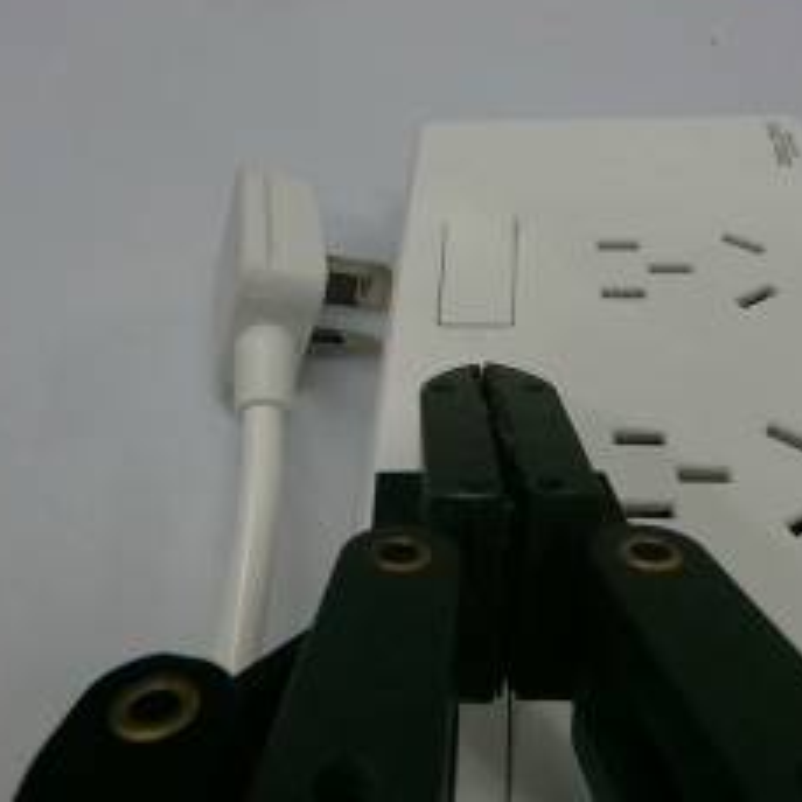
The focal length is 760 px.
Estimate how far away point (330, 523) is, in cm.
14.3
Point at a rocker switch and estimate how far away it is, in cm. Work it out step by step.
Location: (478, 271)
Edges: (443, 266), (513, 270)
Span in pixels = √((513 - 443)² + (270 - 266)²) = 70 px
True span ≈ 1.3 cm
Depth = focal length · true span / span in pixels = 760 · 1.3 / 70 = 14.1 cm
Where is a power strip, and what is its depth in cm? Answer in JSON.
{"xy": [653, 365], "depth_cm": 12.8}
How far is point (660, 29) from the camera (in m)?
0.24
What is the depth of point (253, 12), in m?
0.27
